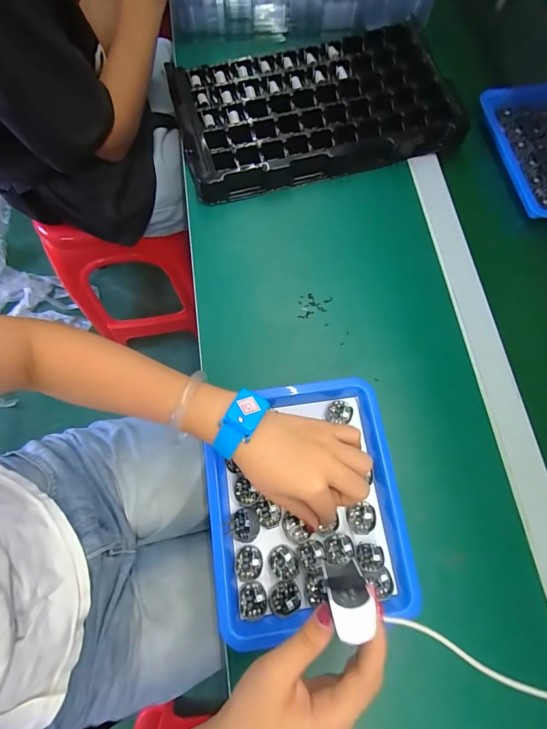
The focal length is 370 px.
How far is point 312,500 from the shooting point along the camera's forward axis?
0.289 m

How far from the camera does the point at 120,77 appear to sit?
53.6 centimetres

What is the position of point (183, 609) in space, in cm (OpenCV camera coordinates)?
(-10.4, 28.3, 42.5)

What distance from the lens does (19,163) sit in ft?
1.719

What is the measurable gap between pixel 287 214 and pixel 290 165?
0.057 m

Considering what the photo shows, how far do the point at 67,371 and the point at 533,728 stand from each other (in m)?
0.481

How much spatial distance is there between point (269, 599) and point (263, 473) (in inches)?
4.98

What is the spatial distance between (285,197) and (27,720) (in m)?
0.595

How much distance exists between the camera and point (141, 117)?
1.962ft

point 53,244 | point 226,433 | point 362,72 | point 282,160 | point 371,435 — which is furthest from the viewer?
point 53,244

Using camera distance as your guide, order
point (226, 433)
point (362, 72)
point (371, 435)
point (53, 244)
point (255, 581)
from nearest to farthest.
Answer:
point (226, 433)
point (255, 581)
point (371, 435)
point (362, 72)
point (53, 244)

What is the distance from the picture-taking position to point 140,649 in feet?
1.323

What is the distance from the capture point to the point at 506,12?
128.4cm

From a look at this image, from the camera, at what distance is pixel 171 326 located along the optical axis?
3.367 ft

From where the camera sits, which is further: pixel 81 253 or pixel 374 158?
pixel 81 253

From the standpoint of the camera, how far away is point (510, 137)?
506 mm

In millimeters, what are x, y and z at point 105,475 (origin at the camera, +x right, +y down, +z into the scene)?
(-210, 140, 461)

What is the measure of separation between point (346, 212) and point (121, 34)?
1.232 feet

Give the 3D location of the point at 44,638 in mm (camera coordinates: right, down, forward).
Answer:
(-206, 248, 332)

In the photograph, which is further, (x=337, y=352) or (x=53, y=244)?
(x=53, y=244)

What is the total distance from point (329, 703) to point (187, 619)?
0.819 feet

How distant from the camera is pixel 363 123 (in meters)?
0.475

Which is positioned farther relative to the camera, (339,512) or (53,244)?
(53,244)
